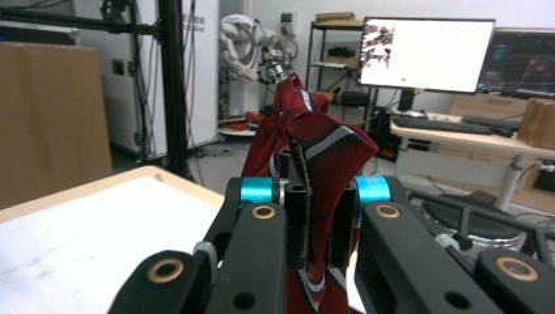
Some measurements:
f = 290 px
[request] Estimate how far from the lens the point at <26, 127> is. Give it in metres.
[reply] 1.480 m
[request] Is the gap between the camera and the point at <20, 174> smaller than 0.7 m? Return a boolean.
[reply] false
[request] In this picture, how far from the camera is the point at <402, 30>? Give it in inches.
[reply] 56.9 in
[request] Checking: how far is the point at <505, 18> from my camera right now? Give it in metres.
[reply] 2.209 m
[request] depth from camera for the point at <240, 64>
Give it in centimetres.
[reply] 269.6 cm
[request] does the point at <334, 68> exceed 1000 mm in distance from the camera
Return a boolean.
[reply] true
